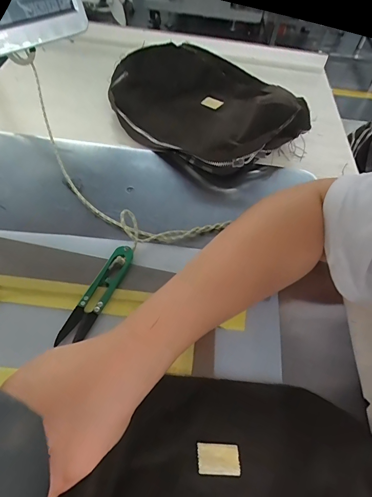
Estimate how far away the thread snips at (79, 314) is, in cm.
29.8
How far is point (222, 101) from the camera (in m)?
0.438
